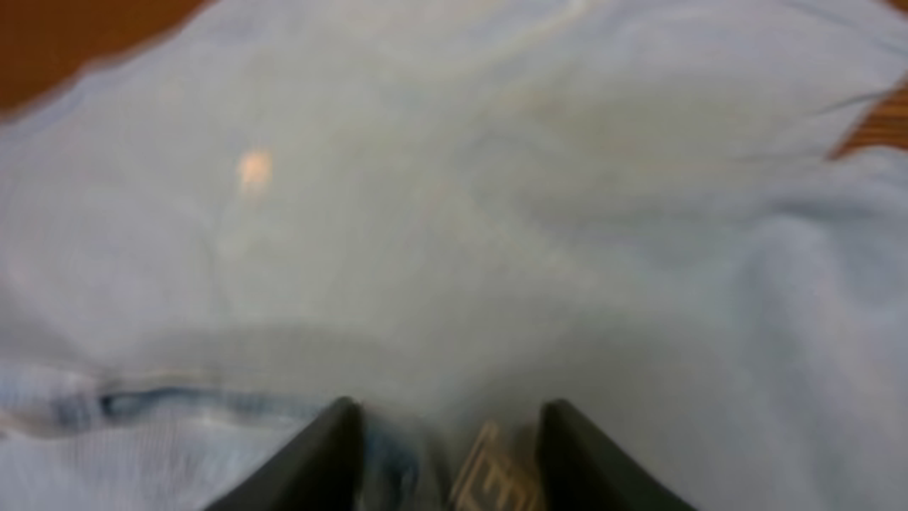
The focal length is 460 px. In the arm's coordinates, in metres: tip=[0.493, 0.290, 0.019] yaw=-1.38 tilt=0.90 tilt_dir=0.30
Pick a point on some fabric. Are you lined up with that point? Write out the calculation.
Fabric: pixel (461, 210)
Going straight down, the gripper lands at: (460, 433)
Error right in the picture ≈ 0.000 m
Error up in the picture ≈ 0.065 m
Picture right, in the arm's axes = (cos(yaw), sin(yaw)) = (cos(-1.38), sin(-1.38)) = (0.190, -0.982)
Picture up, in the arm's axes = (-sin(yaw), cos(yaw)) = (0.982, 0.190)
Move = error right · picture right + error up · picture up = 0.000 · (0.190, -0.982) + 0.065 · (0.982, 0.190) = (0.064, 0.012) m
Target = tip + move = (0.493, 0.290) + (0.064, 0.012) = (0.557, 0.302) m
Length of the move = √(0.064² + 0.012²) = 0.065 m
Lined up (within 0.02 m)? 0.065 ≥ 0.02, so no
